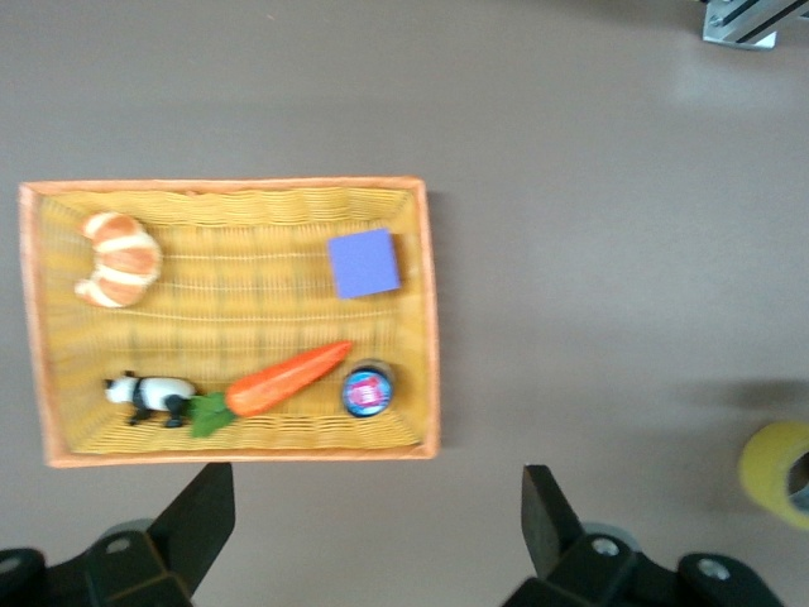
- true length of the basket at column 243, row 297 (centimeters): 40.1
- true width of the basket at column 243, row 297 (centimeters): 27.9
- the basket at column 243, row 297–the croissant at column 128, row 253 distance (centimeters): 12.0
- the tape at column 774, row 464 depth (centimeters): 53.2
